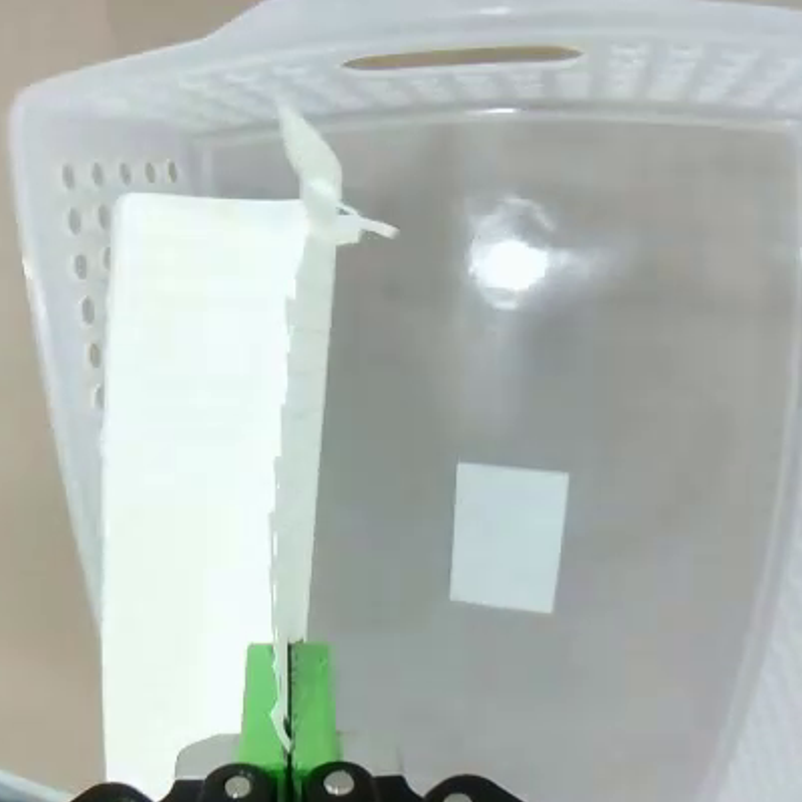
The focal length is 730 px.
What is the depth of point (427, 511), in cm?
23.6
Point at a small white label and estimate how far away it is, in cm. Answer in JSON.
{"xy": [509, 533], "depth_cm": 22.9}
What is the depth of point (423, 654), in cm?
25.7
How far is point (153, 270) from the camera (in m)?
0.17
